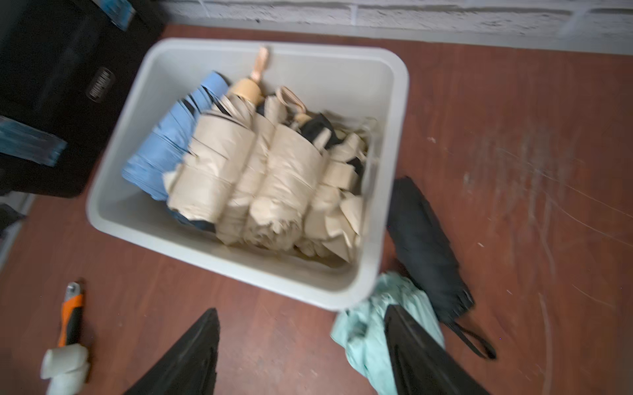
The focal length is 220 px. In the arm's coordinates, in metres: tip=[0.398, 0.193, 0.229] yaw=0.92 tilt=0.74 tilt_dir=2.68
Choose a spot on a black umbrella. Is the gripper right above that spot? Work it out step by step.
Black umbrella: pixel (425, 239)
Spot straight below the gripper: (323, 292)
Offset right in the image ≈ 0.106 m
Offset up in the image ≈ 0.043 m
Image right, in the arm's axes = (cos(yaw), sin(yaw)) = (cos(0.92), sin(0.92)) = (0.606, 0.796)
Image up, in the arm's axes = (-sin(yaw), cos(yaw)) = (-0.796, 0.606)
Move = offset right * image right + offset up * image up = 0.106 * (0.606, 0.796) + 0.043 * (-0.796, 0.606) = (0.030, 0.110) m
Target = tip + move = (0.398, 0.193) + (0.030, 0.110) = (0.428, 0.303) m
Length of the move = sqrt(0.030^2 + 0.110^2) = 0.114 m
Lined up (within 0.02 m)? 0.114 >= 0.02, so no
